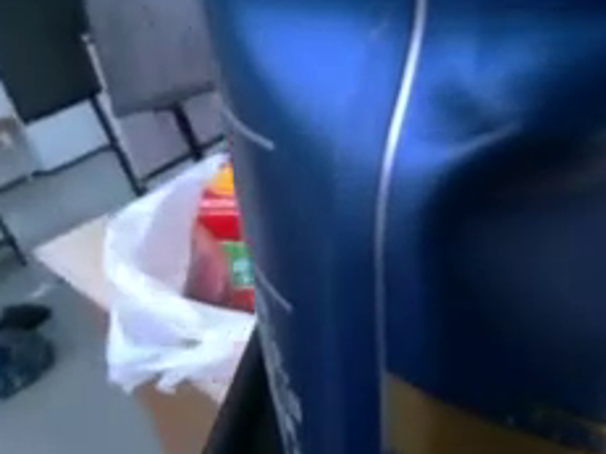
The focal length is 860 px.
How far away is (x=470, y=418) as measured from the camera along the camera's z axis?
0.183ft

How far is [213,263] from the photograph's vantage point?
0.596 m

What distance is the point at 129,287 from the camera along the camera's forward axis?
0.610 m

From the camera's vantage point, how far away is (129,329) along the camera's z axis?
59.8 centimetres

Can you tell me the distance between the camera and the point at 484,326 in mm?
53
